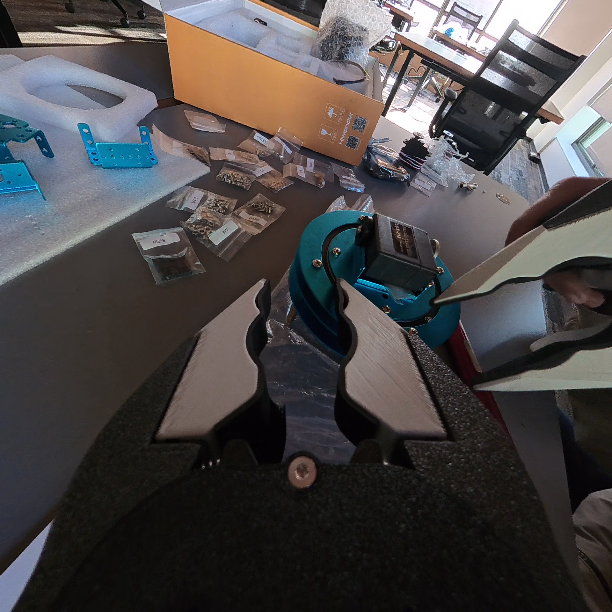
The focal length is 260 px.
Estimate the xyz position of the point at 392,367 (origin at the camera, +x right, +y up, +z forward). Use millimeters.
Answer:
(27, -19, 80)

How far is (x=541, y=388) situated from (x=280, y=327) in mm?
166

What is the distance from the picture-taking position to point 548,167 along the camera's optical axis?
3630 mm

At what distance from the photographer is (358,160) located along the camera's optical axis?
39.9 centimetres

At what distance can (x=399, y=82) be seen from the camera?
2.077 meters

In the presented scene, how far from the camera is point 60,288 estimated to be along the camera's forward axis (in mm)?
180

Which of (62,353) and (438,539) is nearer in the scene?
(438,539)

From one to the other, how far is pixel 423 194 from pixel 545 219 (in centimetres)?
30.0

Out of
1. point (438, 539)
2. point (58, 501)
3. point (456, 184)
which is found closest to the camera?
point (438, 539)

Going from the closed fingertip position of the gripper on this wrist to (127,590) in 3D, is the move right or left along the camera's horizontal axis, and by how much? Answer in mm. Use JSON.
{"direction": "left", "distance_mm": 27}

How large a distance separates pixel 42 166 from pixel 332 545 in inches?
13.55

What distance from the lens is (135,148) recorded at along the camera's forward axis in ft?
0.812

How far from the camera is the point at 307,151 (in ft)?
1.301

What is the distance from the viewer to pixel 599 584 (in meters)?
0.277

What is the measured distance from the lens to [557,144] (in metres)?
3.819

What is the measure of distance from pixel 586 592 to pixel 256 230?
51.7 cm

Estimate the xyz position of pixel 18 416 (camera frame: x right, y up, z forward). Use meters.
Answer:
(-0.154, -0.059, 0.138)

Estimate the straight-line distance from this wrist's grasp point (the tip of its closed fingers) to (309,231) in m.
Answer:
0.041

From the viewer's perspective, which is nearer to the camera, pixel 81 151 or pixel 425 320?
pixel 425 320

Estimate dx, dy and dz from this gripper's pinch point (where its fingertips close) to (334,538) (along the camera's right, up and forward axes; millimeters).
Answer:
(5, -53, -110)

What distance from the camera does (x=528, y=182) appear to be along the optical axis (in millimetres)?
3283

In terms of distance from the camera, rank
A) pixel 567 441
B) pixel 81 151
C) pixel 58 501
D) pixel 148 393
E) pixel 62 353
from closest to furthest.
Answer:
pixel 148 393 < pixel 58 501 < pixel 62 353 < pixel 81 151 < pixel 567 441

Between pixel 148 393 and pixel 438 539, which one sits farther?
pixel 148 393

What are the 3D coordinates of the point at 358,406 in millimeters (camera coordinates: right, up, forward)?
(14, -27, 69)

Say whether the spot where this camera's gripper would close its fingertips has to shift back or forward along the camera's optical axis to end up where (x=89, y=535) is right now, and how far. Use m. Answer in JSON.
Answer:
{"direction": "back", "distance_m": 0.107}

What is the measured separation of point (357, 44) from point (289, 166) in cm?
32.4

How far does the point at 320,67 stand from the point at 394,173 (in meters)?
0.232
